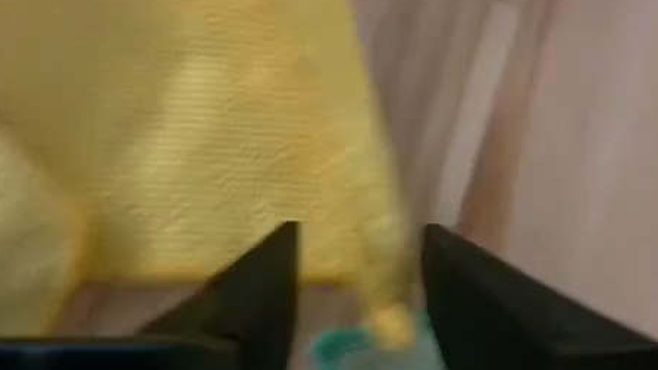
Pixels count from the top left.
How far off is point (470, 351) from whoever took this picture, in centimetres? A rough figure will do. 8 cm
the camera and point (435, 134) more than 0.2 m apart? no
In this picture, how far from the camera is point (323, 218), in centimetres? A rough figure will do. 13 cm
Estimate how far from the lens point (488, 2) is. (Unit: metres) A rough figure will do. 0.15 m
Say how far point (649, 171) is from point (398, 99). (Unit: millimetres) 89 mm
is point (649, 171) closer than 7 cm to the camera no
